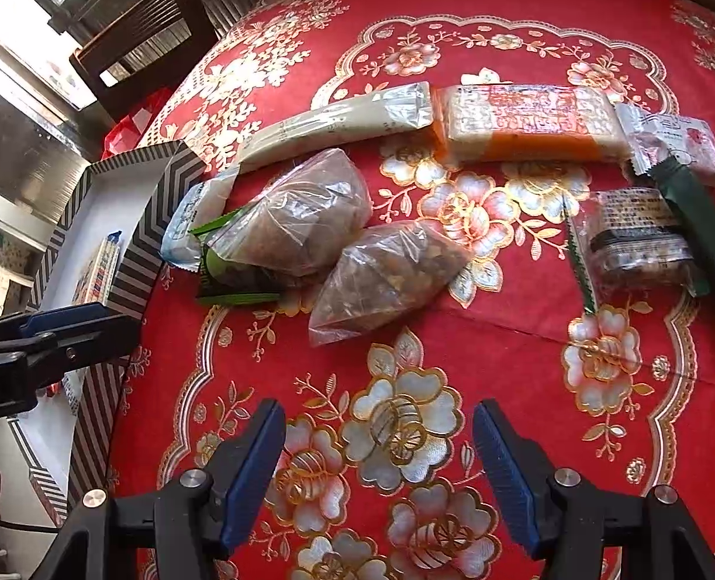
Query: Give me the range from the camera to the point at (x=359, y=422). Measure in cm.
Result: 16.8 centimeters
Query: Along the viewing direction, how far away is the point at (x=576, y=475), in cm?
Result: 6.6 centimeters
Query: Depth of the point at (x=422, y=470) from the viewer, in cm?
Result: 15.0 centimeters
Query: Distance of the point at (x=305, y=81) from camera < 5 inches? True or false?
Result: False
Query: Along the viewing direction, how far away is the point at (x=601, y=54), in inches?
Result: 7.7 inches
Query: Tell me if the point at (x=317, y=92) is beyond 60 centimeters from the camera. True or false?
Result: False
